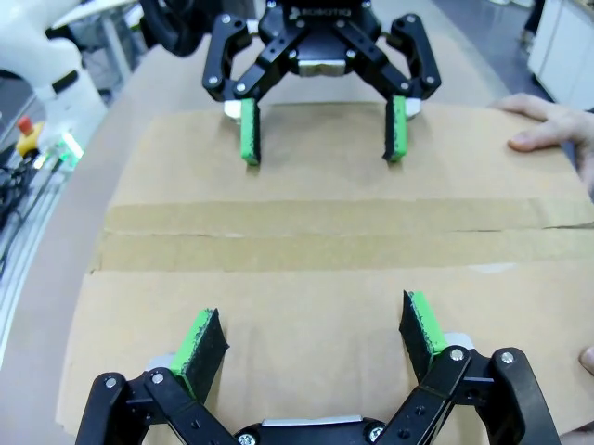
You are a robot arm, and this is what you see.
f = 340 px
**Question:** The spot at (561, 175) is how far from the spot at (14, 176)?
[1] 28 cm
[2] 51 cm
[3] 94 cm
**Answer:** [3]

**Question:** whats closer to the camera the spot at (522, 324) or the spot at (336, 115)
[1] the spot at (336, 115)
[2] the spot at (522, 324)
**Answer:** [2]

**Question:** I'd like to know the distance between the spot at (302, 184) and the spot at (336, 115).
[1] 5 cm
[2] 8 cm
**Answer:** [2]

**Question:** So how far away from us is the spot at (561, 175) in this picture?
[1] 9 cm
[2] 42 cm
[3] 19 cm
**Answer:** [3]

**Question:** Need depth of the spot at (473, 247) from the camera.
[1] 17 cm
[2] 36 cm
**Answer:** [1]

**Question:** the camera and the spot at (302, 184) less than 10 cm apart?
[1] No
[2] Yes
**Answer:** [1]

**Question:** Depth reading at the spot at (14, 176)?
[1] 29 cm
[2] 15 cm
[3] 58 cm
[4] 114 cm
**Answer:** [3]

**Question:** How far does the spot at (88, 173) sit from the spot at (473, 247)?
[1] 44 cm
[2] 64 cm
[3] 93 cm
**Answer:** [1]

